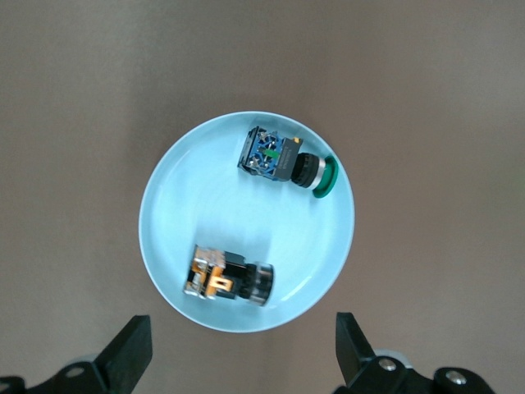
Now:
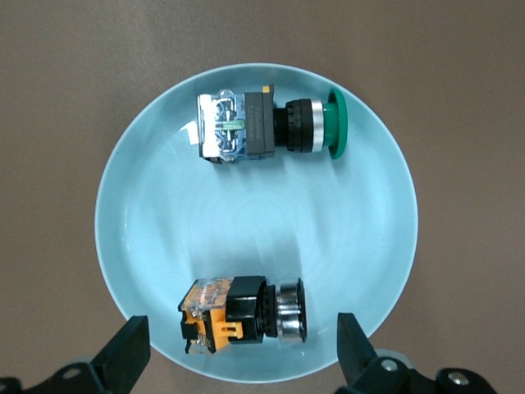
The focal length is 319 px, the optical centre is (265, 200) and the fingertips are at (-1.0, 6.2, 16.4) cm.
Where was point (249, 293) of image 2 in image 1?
[240, 264]
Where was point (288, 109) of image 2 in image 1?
[305, 158]
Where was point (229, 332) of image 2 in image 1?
[220, 285]
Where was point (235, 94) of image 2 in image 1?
[279, 135]
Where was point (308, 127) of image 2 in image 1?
[313, 174]
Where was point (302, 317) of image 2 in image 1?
[269, 290]
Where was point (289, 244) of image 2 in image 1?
[265, 241]
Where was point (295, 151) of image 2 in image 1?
[297, 184]
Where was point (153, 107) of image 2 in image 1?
[221, 118]
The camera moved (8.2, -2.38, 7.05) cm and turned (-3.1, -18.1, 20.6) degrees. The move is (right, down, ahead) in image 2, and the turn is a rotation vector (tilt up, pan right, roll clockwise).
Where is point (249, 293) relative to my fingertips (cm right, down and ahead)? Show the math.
Match in image 1: (240, 264)
Lens distortion: small
With the camera's turn undone = (240, 264) rotated by (3.1, 18.1, -20.6) degrees = (362, 235)
Disparity in x = 362 − 249 = 113 px
Pixels from centre = 362 − 265 = 97 px
Depth = (focal length × move right − pixels from centre × move ahead) ÷ disparity = (319 × 8.2 − 97 × 7.05) ÷ 113 = (2615.8 − 683.85) ÷ 113 = 1931.95 ÷ 113 = 17.1 cm
Right of the camera = (x − centre x) × depth ÷ focal length = (249 − 265) × 17.1 ÷ 319 = -0.9 cm
Down from the camera = (y − centre y) × depth ÷ focal length = (293 − 200) × 17.1 ÷ 319 = 5.0 cm
Offset = (right, down, depth) − fingertips = (-0.9, 5.0, 17.1) − (-1.0, 6.2, 16.4) = (0.1, -1.2, 0.7) cm
Would closing now pinch that exact spot? maybe
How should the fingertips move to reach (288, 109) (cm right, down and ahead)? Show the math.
Match in image 1: (305, 158)
Lens distortion: small
With the camera's turn undone = (305, 158) rotated by (3.1, 18.1, -20.6) degrees = (391, 104)
Disparity in x = 391 − 288 = 103 px
Pixels from centre = 391 − 265 = 126 px
Depth = (focal length × move right − pixels from centre × move ahead) ÷ disparity = (319 × 8.2 − 126 × 7.05) ÷ 103 = (2615.8 − 888.3) ÷ 103 = 1727.5 ÷ 103 = 16.8 cm
Right of the camera = (x − centre x) × depth ÷ focal length = (288 − 265) × 16.8 ÷ 319 = 1.2 cm
Down from the camera = (y − centre y) × depth ÷ focal length = (109 − 200) × 16.8 ÷ 319 = -4.8 cm
Offset = (right, down, depth) − fingertips = (1.2, -4.8, 16.8) − (-1.0, 6.2, 16.4) = (2.2, -11.0, 0.4) cm
Would closing now pinch that exact spot? no
